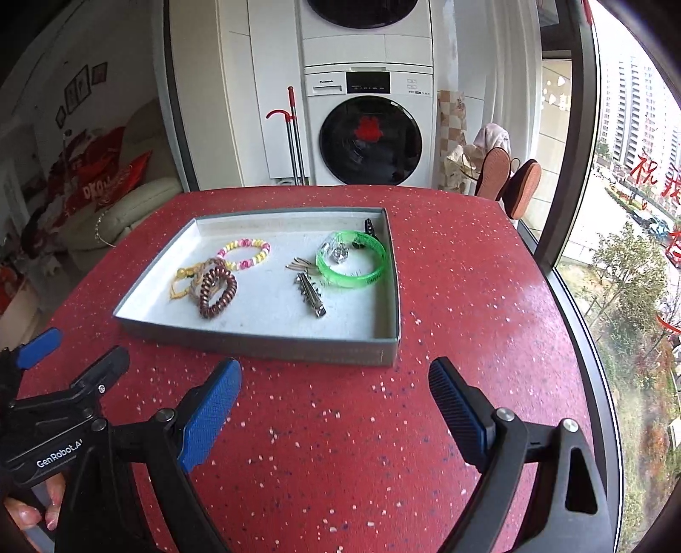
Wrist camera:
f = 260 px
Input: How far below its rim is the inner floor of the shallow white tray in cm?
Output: 3.2
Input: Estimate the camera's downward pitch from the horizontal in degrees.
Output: 40
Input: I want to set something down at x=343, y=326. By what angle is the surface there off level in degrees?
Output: 1
